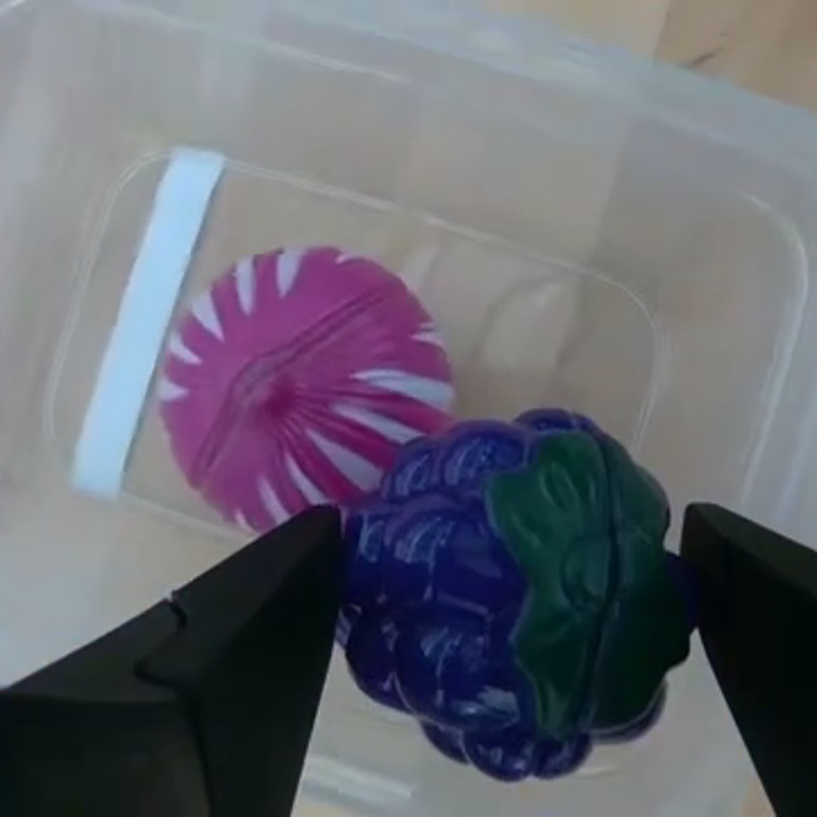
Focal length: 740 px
Someone behind the camera is looking at the dark blue-purple berry fruit seen at (523,591). Which way should they turn their head to see the magenta white-striped fruit seen at (300,386), left or right? Answer: left
Filling the blank in 'the dark blue-purple berry fruit seen at (523,591) is to the ___ of the magenta white-striped fruit seen at (300,386)', which word makes it true, left or right? Answer: right
